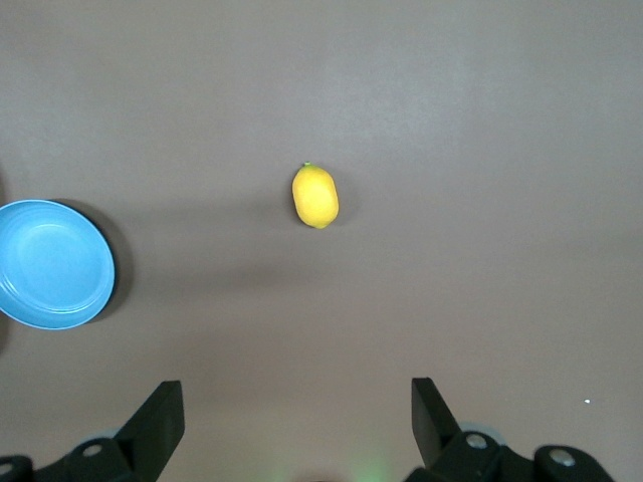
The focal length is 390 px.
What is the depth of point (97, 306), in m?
0.582
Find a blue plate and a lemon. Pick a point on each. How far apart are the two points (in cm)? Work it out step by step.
Blue plate: at (53, 264), depth: about 58.1 cm
Lemon: at (315, 196), depth: about 51.7 cm
Gap across the image: about 40.8 cm
Depth gap = 58.1 - 51.7 = 6.4 cm
Straight-line distance = sqrt(gap across the image^2 + depth gap^2) = sqrt(40.8^2 + 6.4^2) = 41.3 cm
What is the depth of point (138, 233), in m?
0.582
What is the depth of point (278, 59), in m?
0.531
